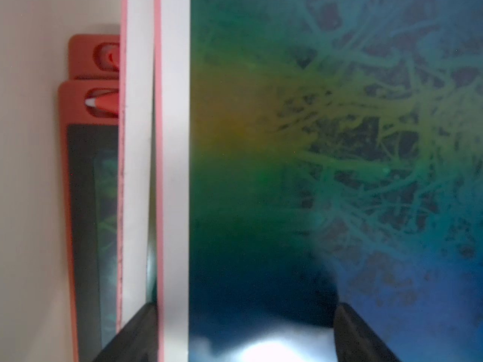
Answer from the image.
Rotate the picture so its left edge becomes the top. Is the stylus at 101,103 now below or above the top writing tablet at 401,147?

Above.

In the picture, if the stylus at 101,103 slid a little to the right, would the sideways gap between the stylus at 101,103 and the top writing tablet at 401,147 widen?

No.

